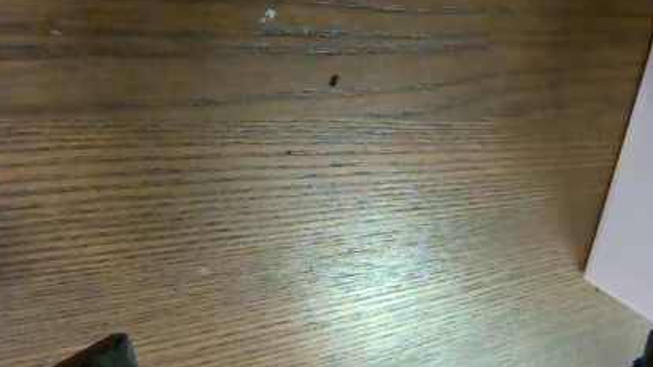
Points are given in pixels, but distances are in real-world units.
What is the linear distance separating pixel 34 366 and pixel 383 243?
8.7cm

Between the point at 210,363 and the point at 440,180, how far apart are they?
80mm

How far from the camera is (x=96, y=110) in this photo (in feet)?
0.343

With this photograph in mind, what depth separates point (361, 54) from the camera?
0.123m

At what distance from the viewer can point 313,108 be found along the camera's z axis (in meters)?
0.124

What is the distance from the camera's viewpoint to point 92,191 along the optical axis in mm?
110

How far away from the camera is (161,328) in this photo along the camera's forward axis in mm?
129

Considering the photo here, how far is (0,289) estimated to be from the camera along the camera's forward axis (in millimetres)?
110

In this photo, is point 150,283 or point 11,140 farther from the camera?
point 150,283

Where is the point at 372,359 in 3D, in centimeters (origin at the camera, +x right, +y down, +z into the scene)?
(1.5, 5.7, 16.6)

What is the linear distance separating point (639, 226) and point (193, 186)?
15.6 centimetres

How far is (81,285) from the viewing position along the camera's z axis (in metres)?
0.116

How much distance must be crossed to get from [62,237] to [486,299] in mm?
134

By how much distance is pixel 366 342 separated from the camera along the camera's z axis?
0.162m

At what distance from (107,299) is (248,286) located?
32 millimetres

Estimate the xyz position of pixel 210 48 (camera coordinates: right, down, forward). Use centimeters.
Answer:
(-2.3, -2.8, 10.9)

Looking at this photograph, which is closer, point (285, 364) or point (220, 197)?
point (220, 197)

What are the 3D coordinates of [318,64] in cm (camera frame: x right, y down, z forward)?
(-0.1, -2.7, 12.0)

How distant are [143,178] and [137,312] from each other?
33 millimetres

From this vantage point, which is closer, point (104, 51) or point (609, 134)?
point (104, 51)

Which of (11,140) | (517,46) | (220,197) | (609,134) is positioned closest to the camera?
(11,140)

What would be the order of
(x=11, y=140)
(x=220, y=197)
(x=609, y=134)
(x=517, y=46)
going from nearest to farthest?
1. (x=11, y=140)
2. (x=220, y=197)
3. (x=517, y=46)
4. (x=609, y=134)

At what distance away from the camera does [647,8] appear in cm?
16.1
